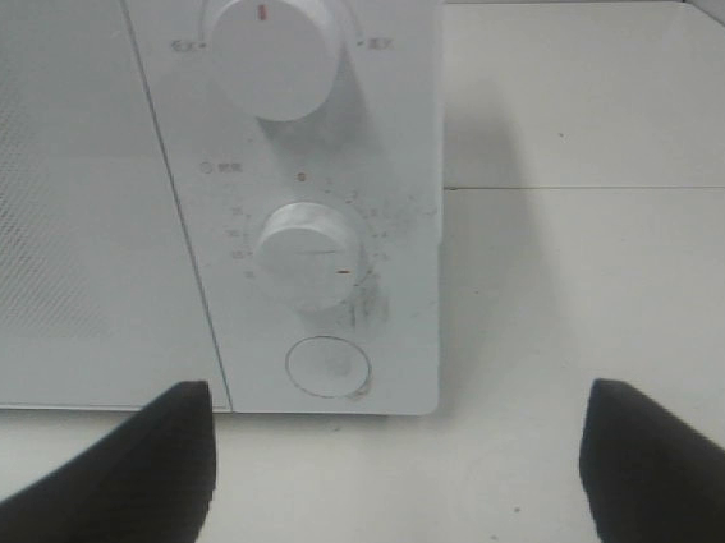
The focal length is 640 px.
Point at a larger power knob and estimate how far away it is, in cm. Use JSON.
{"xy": [272, 33], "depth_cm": 17.9}
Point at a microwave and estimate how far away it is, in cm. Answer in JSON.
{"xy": [215, 151], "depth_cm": 21.8}
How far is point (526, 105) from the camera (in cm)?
64.8
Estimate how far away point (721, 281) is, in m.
0.405
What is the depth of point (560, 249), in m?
0.436
